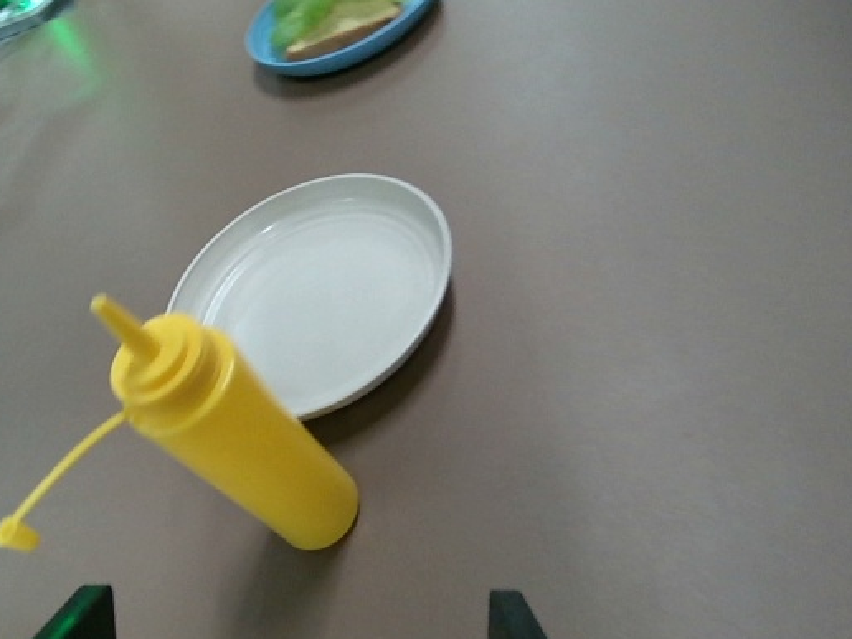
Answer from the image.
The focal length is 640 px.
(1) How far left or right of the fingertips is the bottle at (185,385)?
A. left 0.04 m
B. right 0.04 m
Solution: A
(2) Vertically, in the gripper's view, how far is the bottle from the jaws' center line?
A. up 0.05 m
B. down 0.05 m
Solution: A
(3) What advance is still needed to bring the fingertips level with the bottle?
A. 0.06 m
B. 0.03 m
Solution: A
